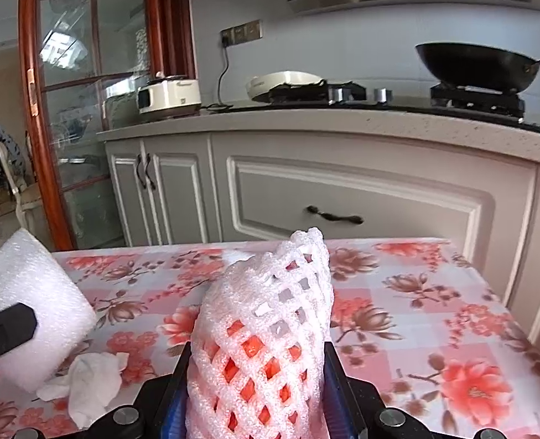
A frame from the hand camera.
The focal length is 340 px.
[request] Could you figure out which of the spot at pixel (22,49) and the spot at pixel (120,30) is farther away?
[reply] spot at pixel (120,30)
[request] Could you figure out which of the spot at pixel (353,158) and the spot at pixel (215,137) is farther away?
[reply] spot at pixel (215,137)
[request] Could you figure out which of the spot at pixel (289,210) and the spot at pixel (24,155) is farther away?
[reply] spot at pixel (24,155)
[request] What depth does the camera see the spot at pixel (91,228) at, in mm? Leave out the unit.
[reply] 1592
